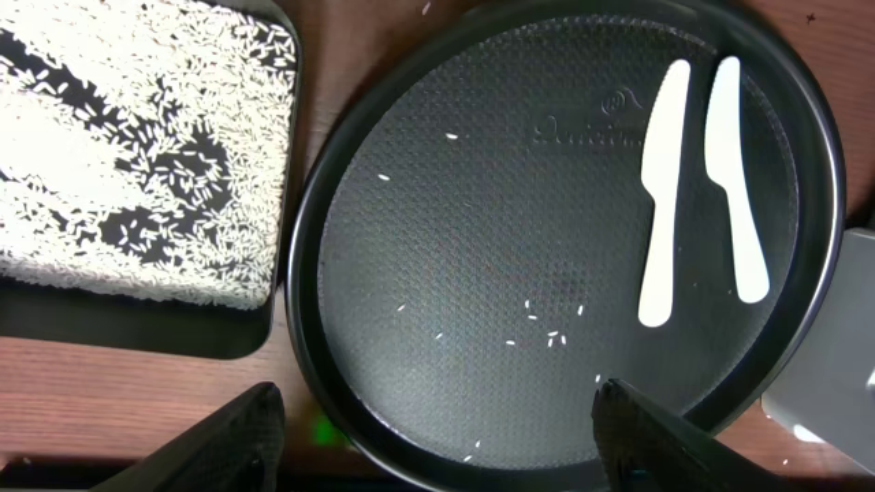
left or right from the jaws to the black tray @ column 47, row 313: left
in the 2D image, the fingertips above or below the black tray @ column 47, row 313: below
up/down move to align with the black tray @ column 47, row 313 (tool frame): down: 6.8 cm
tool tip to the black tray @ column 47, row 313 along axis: 13.0 cm
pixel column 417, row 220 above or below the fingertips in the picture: above
